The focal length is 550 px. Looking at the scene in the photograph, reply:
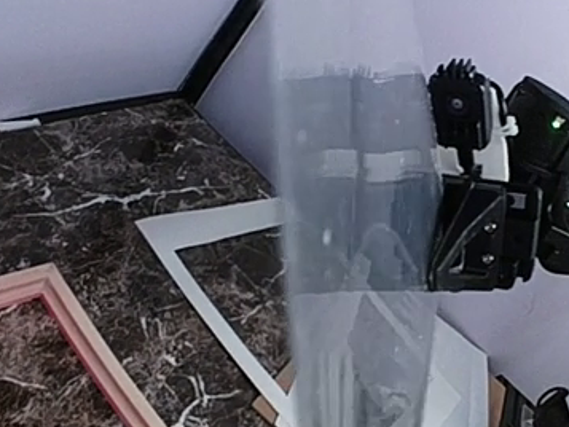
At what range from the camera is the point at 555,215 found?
394 millimetres

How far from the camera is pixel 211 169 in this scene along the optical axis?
2.558ft

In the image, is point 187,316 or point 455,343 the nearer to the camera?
point 187,316

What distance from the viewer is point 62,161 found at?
59.9 cm

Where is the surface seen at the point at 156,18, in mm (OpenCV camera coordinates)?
(-178, -268, 711)

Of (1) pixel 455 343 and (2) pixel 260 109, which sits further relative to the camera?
(2) pixel 260 109

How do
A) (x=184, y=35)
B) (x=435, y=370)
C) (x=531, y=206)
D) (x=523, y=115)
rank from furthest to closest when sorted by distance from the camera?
1. (x=184, y=35)
2. (x=435, y=370)
3. (x=523, y=115)
4. (x=531, y=206)

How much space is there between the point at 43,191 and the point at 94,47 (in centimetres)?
21.5

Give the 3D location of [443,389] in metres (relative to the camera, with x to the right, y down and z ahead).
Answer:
(0.220, 0.246, 0.714)

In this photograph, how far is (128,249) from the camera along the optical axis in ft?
1.865

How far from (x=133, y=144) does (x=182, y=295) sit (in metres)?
0.245

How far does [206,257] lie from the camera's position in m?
0.638

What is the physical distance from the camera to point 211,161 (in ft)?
2.617

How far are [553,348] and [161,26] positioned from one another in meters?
0.785

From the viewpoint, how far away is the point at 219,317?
0.576 m

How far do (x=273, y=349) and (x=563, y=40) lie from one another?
22.53 inches

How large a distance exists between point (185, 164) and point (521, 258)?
20.18 inches

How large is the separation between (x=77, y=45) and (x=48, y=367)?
394 mm

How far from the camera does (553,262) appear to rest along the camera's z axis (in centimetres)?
40.5

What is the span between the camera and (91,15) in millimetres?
598

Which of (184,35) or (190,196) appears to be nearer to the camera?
(190,196)

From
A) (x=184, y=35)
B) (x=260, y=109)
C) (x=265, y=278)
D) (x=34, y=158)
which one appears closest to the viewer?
(x=34, y=158)

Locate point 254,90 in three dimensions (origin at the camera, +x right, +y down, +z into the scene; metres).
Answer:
(-0.052, -0.208, 0.910)
